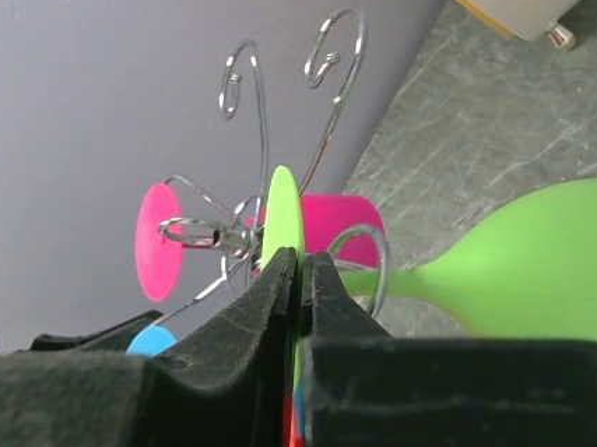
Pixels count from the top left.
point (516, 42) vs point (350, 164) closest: point (516, 42)
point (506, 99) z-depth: 57.2 centimetres
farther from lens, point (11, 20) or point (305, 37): point (305, 37)
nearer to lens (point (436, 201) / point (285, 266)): point (285, 266)
